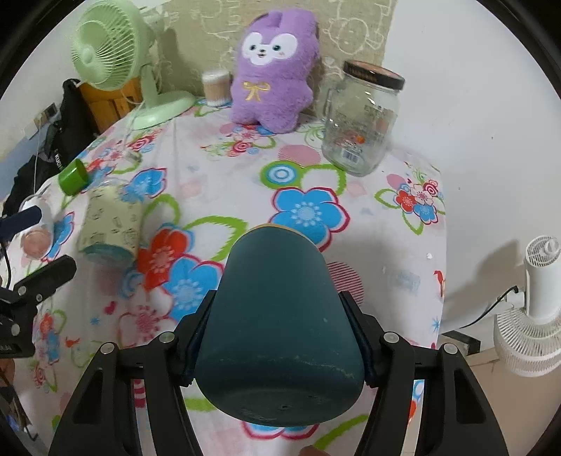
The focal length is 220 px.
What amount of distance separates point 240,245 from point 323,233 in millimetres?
115

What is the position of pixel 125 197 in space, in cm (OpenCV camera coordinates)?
(-14.7, -4.0, 16.5)

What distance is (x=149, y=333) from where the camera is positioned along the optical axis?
0.494 ft

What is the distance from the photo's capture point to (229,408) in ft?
0.208

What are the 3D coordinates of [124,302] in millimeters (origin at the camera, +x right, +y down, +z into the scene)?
(-149, 60, 163)

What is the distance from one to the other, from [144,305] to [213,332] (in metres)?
0.138

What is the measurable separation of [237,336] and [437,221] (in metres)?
0.287

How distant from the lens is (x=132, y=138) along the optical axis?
0.318 m

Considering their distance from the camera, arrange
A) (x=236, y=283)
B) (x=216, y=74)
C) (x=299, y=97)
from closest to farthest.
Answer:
1. (x=236, y=283)
2. (x=299, y=97)
3. (x=216, y=74)

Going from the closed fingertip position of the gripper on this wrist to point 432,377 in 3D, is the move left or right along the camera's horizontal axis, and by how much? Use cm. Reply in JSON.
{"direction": "right", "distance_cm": 5.8}

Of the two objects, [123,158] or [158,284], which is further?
[123,158]

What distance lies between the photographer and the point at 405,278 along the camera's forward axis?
0.619 ft

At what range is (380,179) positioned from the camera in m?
0.265

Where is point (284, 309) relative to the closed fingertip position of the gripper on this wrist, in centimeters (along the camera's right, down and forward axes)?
(0.1, -1.2, -5.6)

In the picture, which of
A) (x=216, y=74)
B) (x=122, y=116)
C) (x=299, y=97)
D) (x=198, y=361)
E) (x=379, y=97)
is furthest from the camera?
(x=122, y=116)

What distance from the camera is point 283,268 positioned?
9.4 cm

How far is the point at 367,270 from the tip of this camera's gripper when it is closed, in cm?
10.5

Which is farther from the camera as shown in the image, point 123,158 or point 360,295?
point 123,158

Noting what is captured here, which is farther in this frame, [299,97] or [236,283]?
[299,97]

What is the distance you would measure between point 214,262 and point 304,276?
0.398 feet

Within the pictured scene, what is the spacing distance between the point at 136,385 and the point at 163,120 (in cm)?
44.3

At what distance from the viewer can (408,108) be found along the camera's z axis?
0.860ft

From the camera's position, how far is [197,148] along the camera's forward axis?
0.939 feet

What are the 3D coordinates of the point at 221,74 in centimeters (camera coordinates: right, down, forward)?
(-11.5, -32.5, 32.2)

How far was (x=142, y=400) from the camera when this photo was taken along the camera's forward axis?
0.116 meters

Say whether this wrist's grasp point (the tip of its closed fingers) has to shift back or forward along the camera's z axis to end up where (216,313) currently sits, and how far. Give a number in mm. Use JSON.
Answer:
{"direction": "back", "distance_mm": 47}

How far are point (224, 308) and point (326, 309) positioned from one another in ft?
0.131
